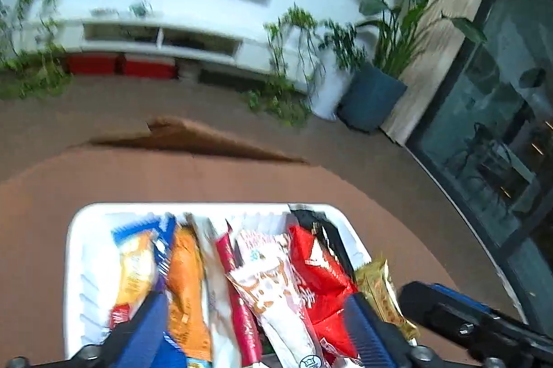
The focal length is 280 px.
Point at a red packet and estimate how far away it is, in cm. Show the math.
Location: (325, 286)
Opposite edges: (303, 298), (352, 282)
Size in the image = √((352 − 303)² + (298 − 282)²) = 52 px
True size ≈ 3.6 cm
Distance from the camera = focal length × true size ÷ size in the image = 280 × 3.6 ÷ 52 = 19.4 cm
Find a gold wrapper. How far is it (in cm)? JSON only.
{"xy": [373, 278], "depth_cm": 24.9}
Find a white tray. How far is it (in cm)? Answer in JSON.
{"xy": [92, 253], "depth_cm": 18.5}
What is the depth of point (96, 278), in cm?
17.5
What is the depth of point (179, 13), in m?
1.39
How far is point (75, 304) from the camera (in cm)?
14.6
